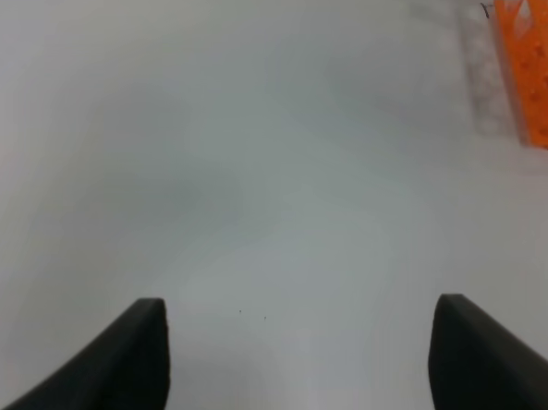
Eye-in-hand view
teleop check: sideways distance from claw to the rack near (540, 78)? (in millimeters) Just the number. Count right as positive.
203
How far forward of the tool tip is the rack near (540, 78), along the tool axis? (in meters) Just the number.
0.355
